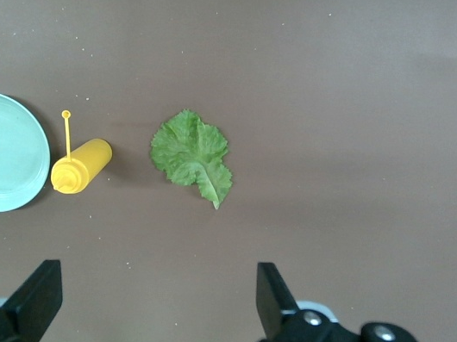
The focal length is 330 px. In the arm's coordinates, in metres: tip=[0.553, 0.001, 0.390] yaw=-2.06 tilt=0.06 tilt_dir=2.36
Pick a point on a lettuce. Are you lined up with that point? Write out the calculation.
Lettuce: at (188, 147)
Where the gripper would land: (178, 145)
Offset right in the image ≈ 0.015 m
Offset up in the image ≈ -0.003 m
Image right, in the arm's axes = (cos(yaw), sin(yaw)) = (cos(-2.06), sin(-2.06)) = (-0.470, -0.883)
Image up, in the arm's axes = (-sin(yaw), cos(yaw)) = (0.883, -0.470)
Move = offset right * image right + offset up * image up = 0.015 * (-0.470, -0.883) + (-0.003) * (0.883, -0.470) = (-0.010, -0.012) m
Target = tip + move = (0.553, 0.001) + (-0.010, -0.012) = (0.543, -0.011) m
Distance to move = sqrt((-0.010)^2 + (-0.012)^2) = 0.016 m
Lined up (within 0.02 m)? 0.016 < 0.02, so yes
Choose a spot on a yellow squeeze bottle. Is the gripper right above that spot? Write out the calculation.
Yellow squeeze bottle: at (75, 169)
Where the gripper would land: (178, 145)
Offset right in the image ≈ -0.124 m
Offset up in the image ≈ -0.005 m
Image right, in the arm's axes = (cos(yaw), sin(yaw)) = (cos(-2.06), sin(-2.06)) = (-0.470, -0.883)
Image up, in the arm's axes = (-sin(yaw), cos(yaw)) = (0.883, -0.470)
Move = offset right * image right + offset up * image up = -0.124 * (-0.470, -0.883) + (-0.005) * (0.883, -0.470) = (0.054, 0.112) m
Target = tip + move = (0.553, 0.001) + (0.054, 0.112) = (0.607, 0.113) m
Distance to move = sqrt(0.054^2 + 0.112^2) = 0.124 m
Lined up (within 0.02 m)? 0.124 >= 0.02, so no
